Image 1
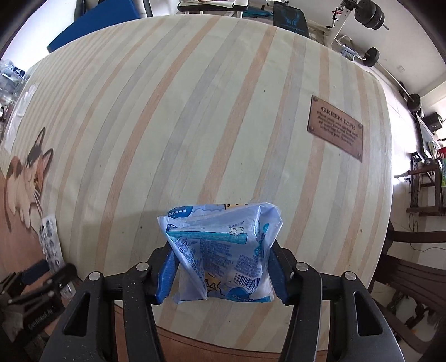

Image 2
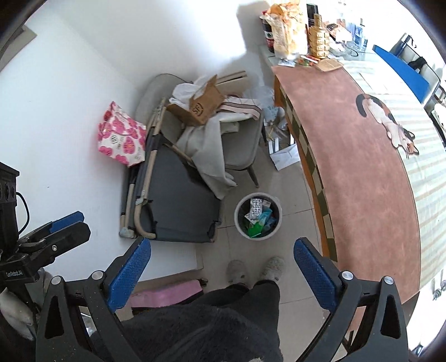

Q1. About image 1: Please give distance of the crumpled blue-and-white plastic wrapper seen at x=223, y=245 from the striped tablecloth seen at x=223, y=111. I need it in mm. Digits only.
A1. 102

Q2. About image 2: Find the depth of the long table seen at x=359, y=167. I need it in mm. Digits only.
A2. 347

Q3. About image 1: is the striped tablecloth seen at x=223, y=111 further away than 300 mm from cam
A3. No

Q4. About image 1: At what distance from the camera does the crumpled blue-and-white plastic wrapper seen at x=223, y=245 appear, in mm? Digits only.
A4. 87

